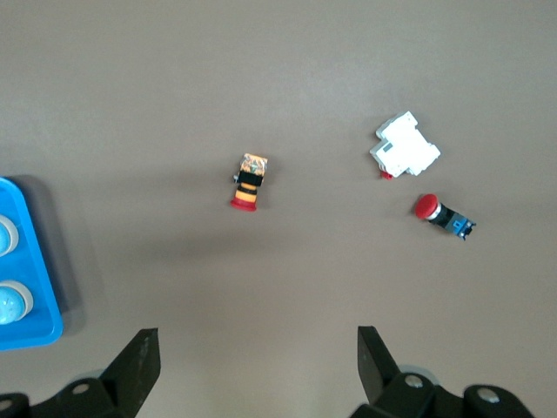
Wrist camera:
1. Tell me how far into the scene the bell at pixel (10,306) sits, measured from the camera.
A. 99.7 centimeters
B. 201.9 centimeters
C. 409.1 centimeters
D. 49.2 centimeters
D
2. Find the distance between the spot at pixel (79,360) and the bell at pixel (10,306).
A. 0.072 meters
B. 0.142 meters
B
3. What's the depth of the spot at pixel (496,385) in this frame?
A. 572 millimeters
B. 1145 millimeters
A
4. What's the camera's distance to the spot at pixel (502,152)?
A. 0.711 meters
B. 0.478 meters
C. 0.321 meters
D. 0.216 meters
B
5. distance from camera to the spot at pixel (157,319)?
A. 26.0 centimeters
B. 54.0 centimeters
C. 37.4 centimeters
B
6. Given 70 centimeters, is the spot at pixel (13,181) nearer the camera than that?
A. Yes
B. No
A
